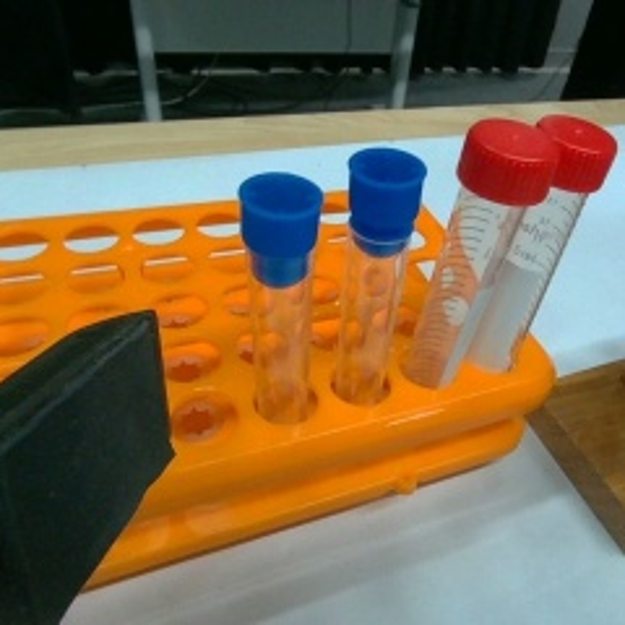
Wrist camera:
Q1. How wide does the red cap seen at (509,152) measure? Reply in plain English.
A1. Roughly 0.019 m.

